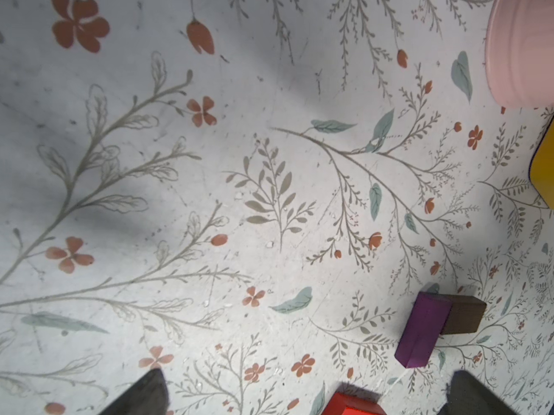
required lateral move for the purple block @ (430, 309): right
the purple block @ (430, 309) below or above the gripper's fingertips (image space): above
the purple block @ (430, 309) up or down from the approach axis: down
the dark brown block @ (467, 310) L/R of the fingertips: right
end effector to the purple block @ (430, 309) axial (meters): 0.110
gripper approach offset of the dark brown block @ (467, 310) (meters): 0.131
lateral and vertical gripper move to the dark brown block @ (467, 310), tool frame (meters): 0.140 right, 0.092 down
